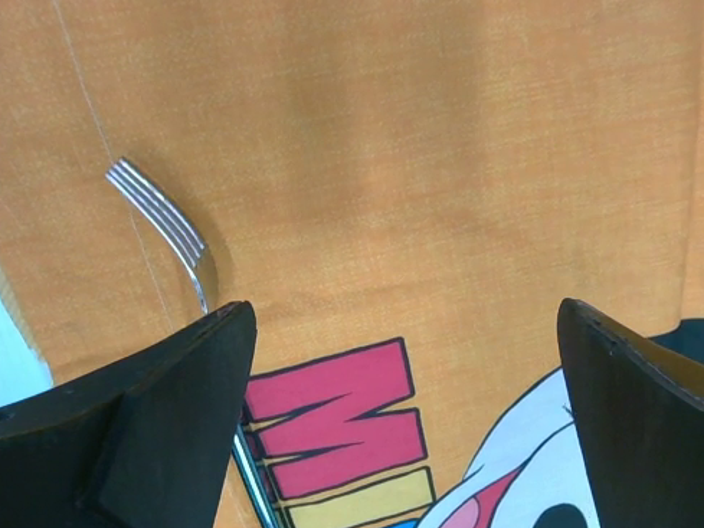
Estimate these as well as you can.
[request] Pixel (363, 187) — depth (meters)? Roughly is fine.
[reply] 0.22
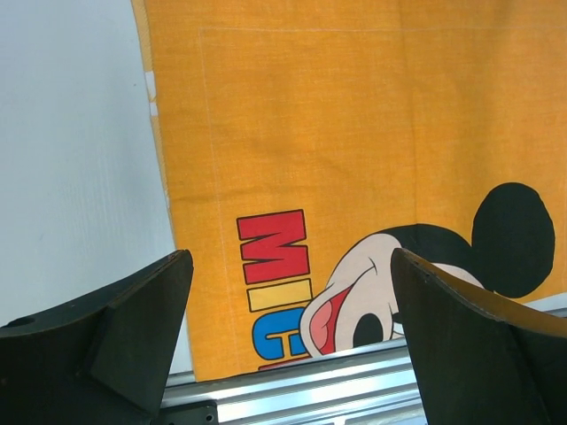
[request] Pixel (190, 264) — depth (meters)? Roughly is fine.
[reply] 0.15
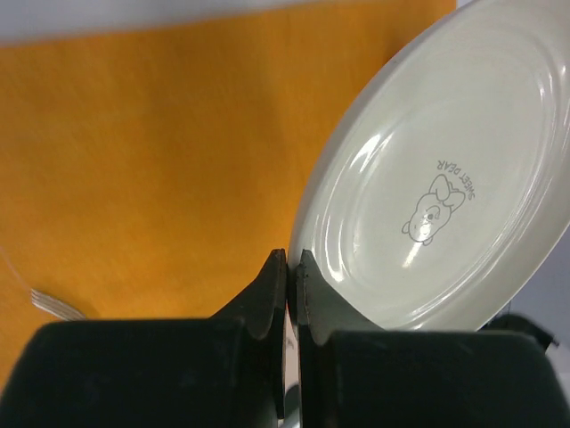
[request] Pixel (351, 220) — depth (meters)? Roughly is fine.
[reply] 0.15
